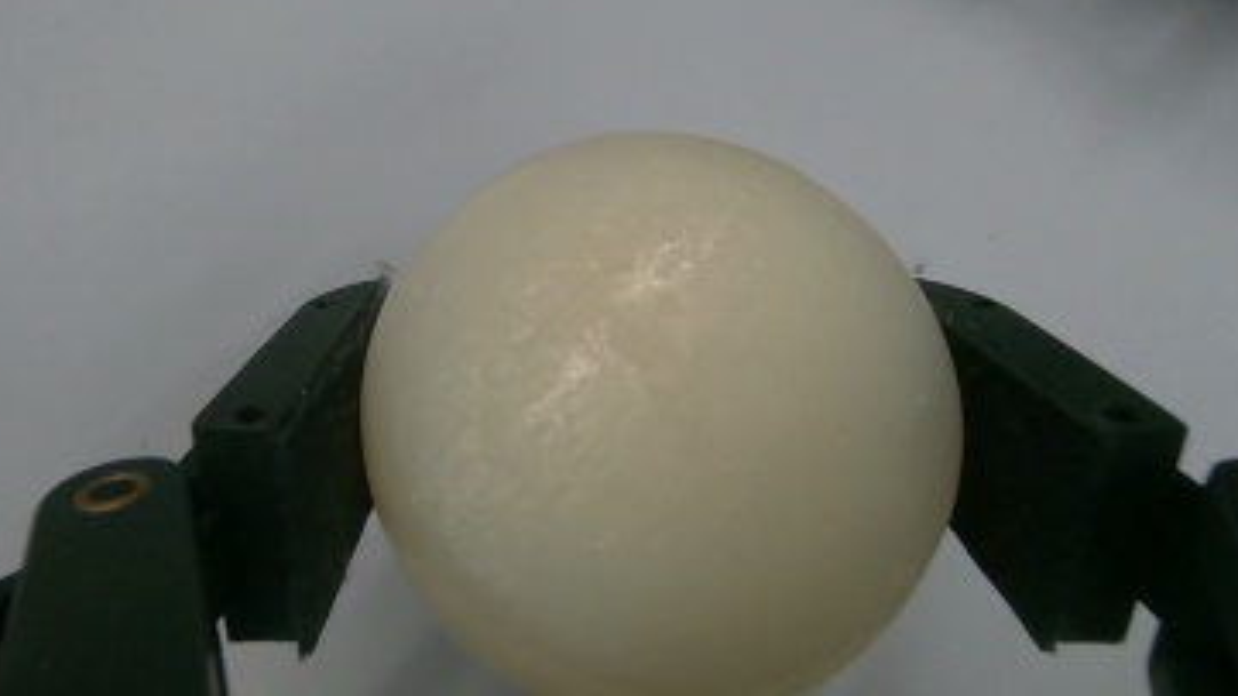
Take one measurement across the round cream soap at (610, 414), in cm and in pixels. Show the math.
True size ≈ 6.1 cm
Opposite edges: (365, 414), (958, 414)
Apparent size = 958 - 365 = 593 px
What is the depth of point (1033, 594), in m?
0.074
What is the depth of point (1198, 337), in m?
0.153
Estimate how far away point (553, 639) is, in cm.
6.6
